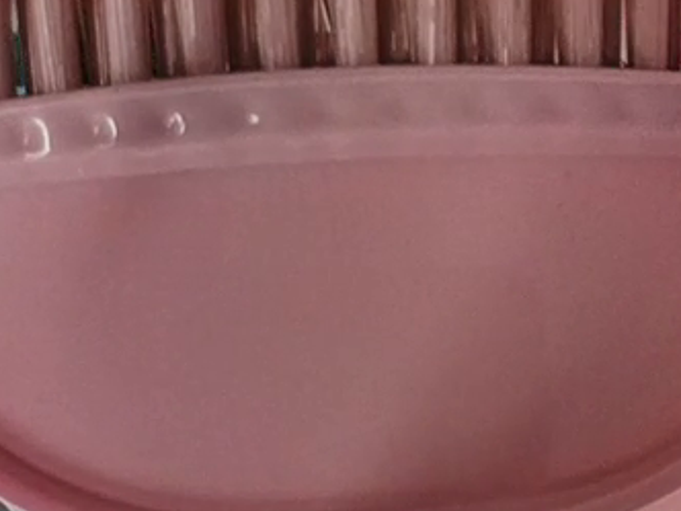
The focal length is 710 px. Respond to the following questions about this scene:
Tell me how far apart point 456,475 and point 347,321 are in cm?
2.0

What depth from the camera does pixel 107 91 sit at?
0.056 metres

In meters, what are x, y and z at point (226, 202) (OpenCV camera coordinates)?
(-0.010, -0.005, 0.059)

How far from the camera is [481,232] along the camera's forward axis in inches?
2.33

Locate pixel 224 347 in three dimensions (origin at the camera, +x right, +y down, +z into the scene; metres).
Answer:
(-0.011, 0.008, 0.063)

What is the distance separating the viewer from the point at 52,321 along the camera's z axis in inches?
2.48

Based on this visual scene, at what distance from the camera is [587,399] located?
64mm

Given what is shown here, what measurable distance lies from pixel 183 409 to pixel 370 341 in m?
0.019

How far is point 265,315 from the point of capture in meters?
0.062

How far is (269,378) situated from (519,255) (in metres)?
0.025

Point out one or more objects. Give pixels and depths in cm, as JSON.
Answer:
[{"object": "brush", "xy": [341, 280], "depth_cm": 6.1}]

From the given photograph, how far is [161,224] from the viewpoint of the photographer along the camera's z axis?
0.195ft

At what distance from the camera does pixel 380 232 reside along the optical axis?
0.195ft

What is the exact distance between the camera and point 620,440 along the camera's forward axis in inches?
2.60
